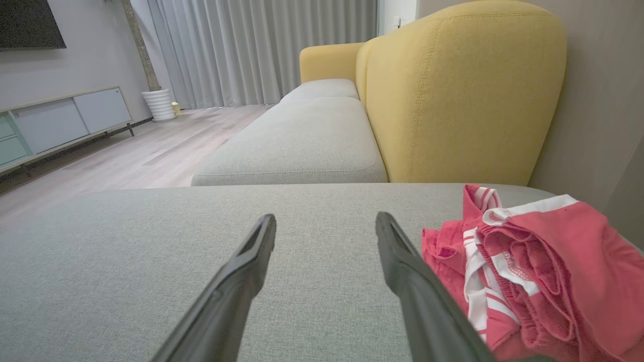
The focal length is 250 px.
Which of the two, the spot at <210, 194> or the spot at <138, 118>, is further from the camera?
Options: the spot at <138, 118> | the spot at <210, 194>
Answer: the spot at <138, 118>
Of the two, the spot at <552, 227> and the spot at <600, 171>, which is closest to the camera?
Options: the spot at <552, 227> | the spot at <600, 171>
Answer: the spot at <552, 227>
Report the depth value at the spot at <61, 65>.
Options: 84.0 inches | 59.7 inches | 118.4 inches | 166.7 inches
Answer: 84.0 inches
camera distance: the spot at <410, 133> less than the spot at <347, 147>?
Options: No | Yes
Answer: Yes
